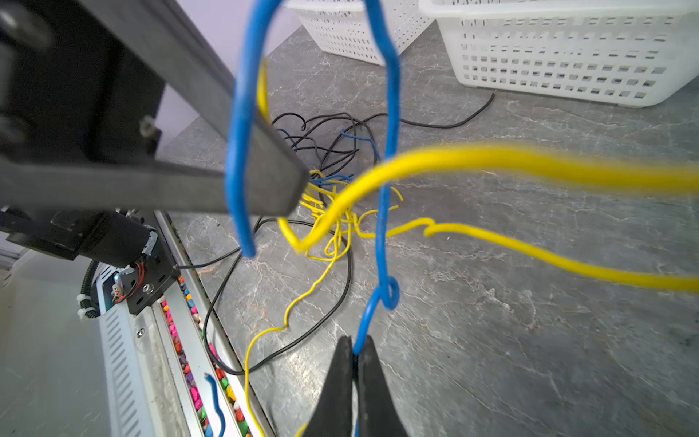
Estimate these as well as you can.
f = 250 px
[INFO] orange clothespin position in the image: no orange clothespin visible
[INFO] closer to viewer point (558, 102) vs point (503, 297): point (503, 297)
[INFO] the desk near (492, 341) camera depth: 7.3 in
